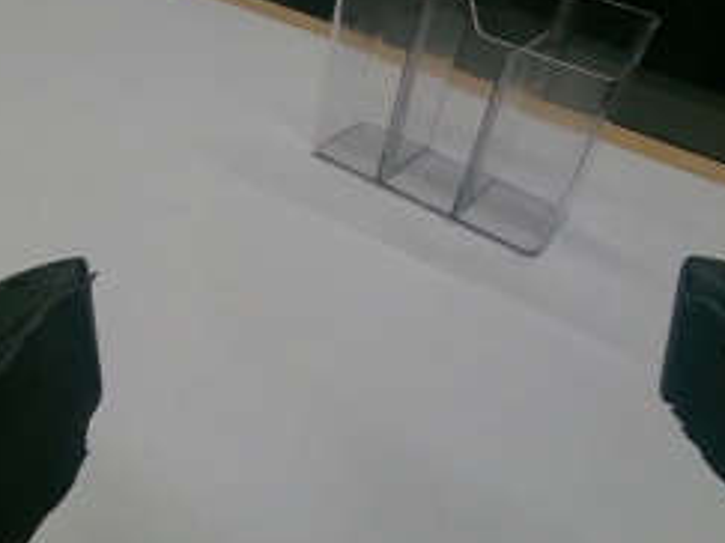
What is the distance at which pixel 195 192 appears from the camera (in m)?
0.28

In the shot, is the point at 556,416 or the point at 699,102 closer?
the point at 556,416

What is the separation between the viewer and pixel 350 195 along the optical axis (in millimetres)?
310

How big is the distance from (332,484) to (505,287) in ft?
0.42

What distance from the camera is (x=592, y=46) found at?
29.6 centimetres

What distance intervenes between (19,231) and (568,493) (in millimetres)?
212

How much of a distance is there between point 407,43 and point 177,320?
156 mm

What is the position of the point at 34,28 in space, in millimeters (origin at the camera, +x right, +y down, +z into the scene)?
(-209, -155, 391)

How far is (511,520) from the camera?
190 mm

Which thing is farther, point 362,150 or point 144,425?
point 362,150

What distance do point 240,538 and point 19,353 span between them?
115mm

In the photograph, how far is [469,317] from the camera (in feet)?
0.84

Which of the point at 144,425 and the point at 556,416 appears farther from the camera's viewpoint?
the point at 556,416

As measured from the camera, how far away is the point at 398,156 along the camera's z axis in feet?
1.03

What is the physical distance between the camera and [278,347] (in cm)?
22.1

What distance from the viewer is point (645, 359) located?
26.3cm

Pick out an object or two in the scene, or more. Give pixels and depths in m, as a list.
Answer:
- organizer (481, 96): 0.273 m

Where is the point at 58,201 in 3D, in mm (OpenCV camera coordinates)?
(-125, -29, 256)
